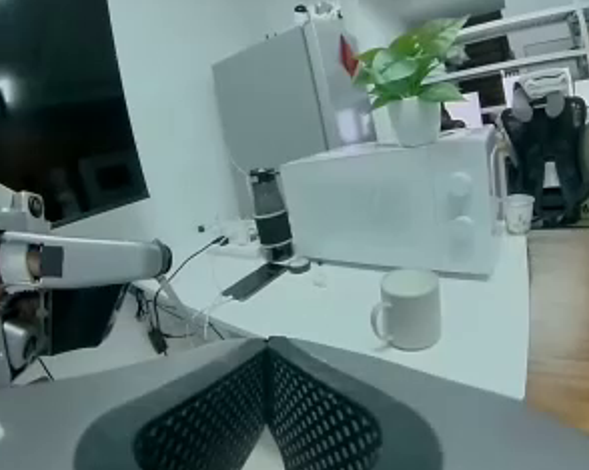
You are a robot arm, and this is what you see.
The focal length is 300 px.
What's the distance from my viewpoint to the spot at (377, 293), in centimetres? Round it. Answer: Depth: 57 cm.
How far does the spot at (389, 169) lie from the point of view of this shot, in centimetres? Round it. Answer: Its depth is about 55 cm.
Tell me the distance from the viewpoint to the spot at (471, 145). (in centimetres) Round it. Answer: About 44 cm.
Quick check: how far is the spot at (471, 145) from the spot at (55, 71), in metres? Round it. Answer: roughly 0.86 m
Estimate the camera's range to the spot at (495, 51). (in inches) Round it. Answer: Close to 143 in.
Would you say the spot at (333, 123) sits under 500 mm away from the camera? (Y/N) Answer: N
